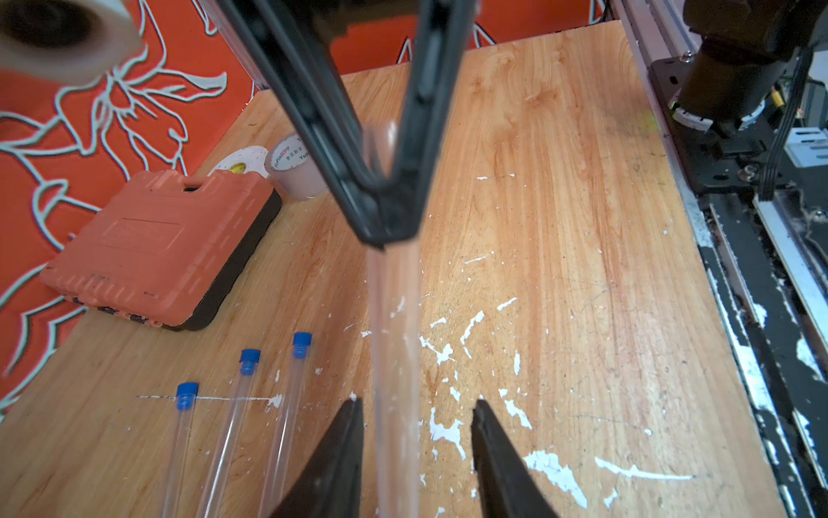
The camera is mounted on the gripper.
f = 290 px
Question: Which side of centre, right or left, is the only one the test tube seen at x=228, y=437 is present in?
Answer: Left

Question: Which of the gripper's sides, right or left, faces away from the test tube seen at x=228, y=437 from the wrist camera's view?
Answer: Right

